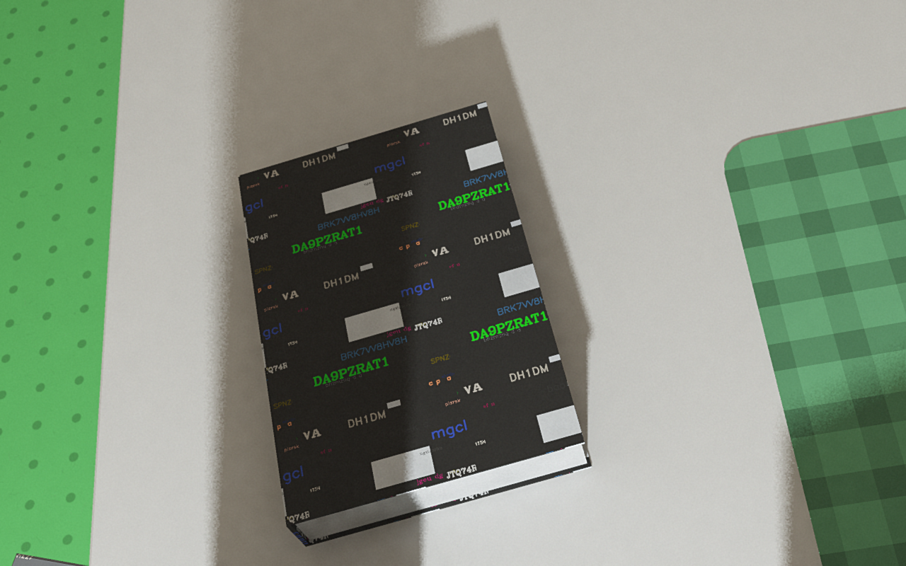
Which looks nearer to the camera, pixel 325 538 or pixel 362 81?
pixel 325 538

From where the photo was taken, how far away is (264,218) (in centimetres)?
58.9

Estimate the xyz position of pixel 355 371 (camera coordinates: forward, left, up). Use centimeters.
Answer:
(53.7, 4.3, -3.9)

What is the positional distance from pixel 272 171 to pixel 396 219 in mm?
74

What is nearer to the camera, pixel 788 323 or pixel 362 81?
pixel 788 323

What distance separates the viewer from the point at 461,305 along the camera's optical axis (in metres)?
0.542

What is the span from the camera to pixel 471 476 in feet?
1.667

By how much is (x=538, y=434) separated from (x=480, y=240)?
0.100 meters

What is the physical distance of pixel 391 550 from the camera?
521mm

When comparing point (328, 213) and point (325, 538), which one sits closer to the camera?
point (325, 538)

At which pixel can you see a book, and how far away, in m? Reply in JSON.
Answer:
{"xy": [403, 329], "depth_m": 0.542}

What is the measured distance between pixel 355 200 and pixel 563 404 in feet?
0.487

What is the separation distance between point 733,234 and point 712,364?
6.7 centimetres

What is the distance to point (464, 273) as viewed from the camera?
0.550 metres

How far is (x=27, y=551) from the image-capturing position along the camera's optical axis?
1.409m

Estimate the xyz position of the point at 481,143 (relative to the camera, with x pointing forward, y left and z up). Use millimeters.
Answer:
(585, -14, 66)

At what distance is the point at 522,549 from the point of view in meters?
0.509

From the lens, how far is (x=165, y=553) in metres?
0.542
